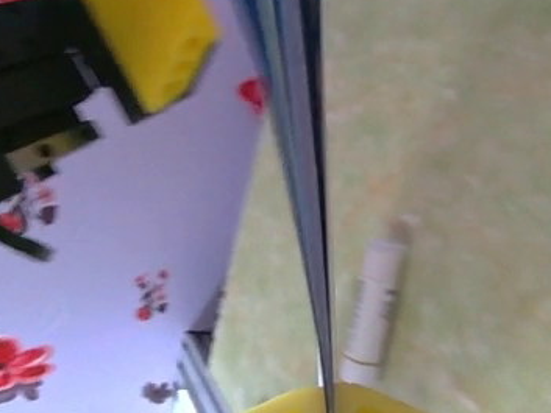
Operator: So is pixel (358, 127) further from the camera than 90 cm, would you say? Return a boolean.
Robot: False
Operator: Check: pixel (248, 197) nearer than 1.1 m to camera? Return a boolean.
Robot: True
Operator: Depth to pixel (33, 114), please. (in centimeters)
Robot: 23.4 cm.
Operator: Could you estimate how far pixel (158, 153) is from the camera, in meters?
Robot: 0.738 m.
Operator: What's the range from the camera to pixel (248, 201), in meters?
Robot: 0.673 m.
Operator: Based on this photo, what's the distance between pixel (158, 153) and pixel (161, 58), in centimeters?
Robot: 51.8 cm.
